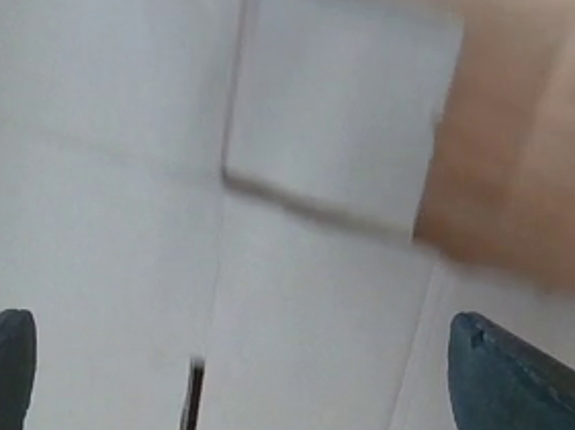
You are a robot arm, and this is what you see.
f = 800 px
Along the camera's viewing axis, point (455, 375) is 5.9 in out.
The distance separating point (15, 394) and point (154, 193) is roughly 4.9 in.
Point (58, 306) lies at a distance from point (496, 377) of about 7.5 in.
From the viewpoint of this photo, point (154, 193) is 10.0 in away.
